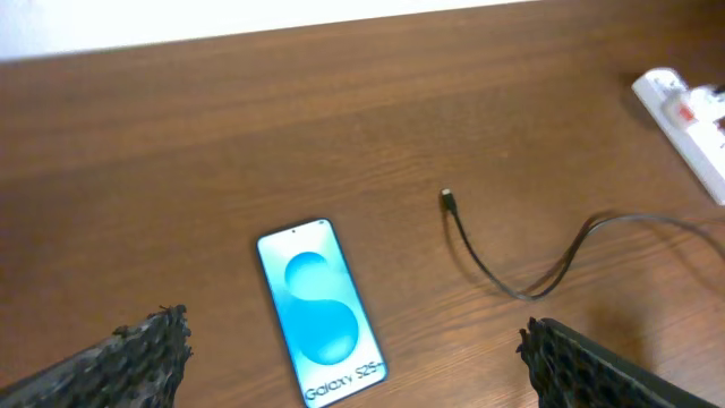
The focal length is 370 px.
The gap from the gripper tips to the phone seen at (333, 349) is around 9.6 in.
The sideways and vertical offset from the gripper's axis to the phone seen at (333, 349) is 1.0 in to the left and 7.1 in down.
